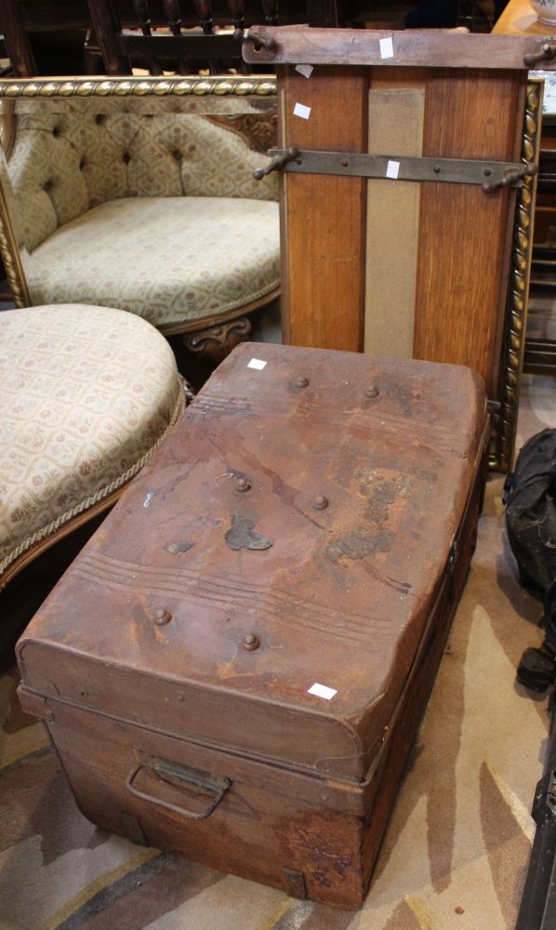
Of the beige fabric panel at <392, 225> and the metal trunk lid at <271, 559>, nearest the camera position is the metal trunk lid.
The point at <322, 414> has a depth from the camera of 2.02 m.
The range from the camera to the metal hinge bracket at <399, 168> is 2.16 m.
